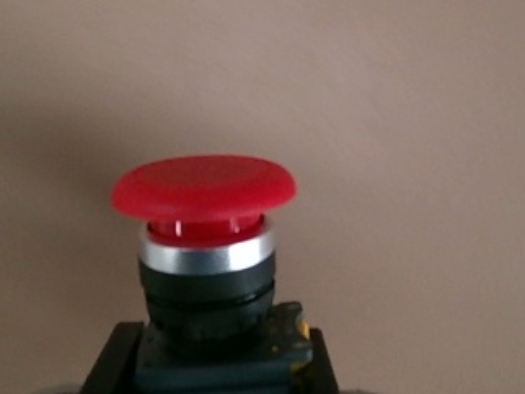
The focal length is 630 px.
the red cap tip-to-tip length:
3.6 cm
